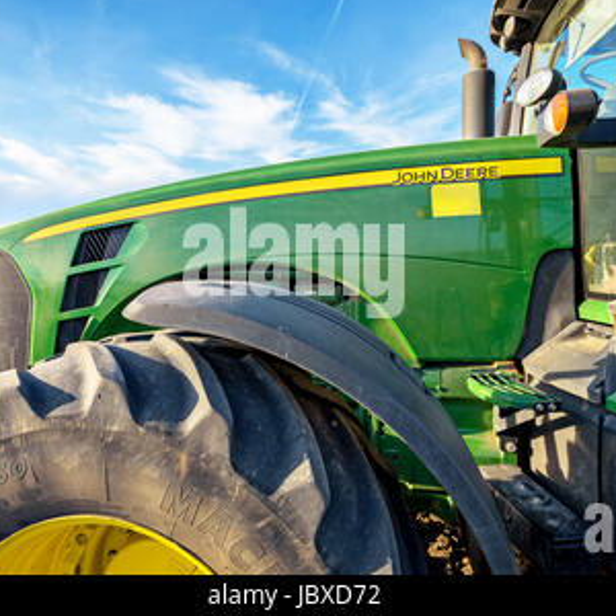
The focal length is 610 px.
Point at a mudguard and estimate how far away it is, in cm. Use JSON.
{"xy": [345, 372], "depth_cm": 148.2}
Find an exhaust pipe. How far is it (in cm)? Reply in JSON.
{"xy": [477, 93], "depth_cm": 282.4}
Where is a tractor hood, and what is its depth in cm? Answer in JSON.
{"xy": [218, 189], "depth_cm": 235.1}
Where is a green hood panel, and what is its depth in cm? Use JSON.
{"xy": [426, 208], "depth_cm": 225.7}
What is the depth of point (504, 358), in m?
2.293
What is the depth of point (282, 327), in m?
1.531
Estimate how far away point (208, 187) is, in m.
2.358
